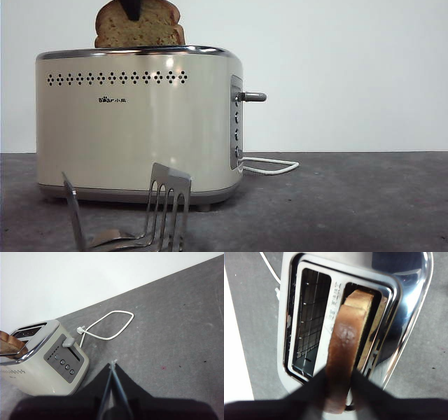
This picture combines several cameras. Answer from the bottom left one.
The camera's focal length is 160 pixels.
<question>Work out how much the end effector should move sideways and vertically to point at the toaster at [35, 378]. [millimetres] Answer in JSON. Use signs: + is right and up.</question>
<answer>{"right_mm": -183, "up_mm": -153}</answer>
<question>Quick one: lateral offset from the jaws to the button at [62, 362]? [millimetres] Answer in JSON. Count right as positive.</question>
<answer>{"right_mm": -129}</answer>
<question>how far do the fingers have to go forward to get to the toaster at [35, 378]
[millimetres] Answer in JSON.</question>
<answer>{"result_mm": 191}</answer>
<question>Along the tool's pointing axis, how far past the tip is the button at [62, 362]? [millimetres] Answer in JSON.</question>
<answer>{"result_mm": 228}</answer>
